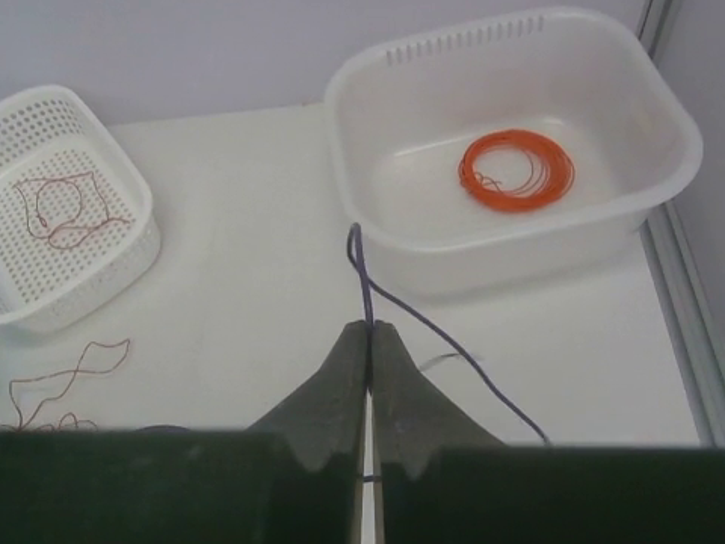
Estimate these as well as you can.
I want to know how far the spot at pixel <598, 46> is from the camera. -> Somewhere near 67.4 cm.
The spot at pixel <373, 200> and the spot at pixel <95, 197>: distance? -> About 38.5 cm apart.
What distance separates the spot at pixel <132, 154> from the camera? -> 84.7 cm, roughly.
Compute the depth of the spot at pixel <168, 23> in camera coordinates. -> About 74.1 cm from the camera.
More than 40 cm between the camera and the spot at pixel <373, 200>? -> Yes.
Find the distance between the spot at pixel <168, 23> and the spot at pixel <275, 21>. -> 13.6 cm
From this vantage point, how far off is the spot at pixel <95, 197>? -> Roughly 80.0 cm.
